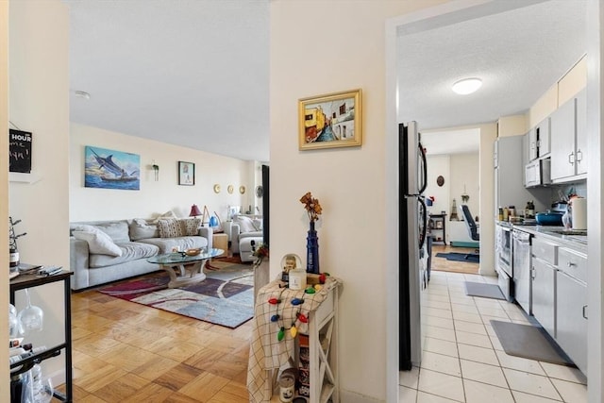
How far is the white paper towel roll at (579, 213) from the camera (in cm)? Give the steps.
Endpoints: (578, 196), (579, 230)
True size ≈ 25.9 cm
Size in pixels = √((579 − 578)² + (230 − 196)²) = 34 px
Focal length ≈ 280 px
Distance from the camera = focal length × true size / size in pixels = 280 × 25.9 / 34 = 213.3 cm
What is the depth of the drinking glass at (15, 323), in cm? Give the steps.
Endpoints: (11, 304), (13, 338)
True size ≈ 16.3 cm
Size in pixels = √((13 − 11)² + (338 − 304)²) = 34 px
Distance from the camera = focal length × true size / size in pixels = 280 × 16.3 / 34 = 134.2 cm
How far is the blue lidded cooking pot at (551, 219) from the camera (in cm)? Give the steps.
Endpoints: (535, 218), (562, 219)
True size ≈ 27.1 cm
Size in pixels = √((562 − 535)² + (219 − 218)²) = 27 px
Distance from the camera = focal length × true size / size in pixels = 280 × 27.1 / 27 = 281.0 cm
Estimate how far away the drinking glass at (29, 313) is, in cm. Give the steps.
Endpoints: (26, 288), (34, 331)
True size ≈ 21.9 cm
Size in pixels = √((34 − 26)² + (331 − 288)²) = 44 px
Distance from the camera = focal length × true size / size in pixels = 280 × 21.9 / 44 = 139.4 cm
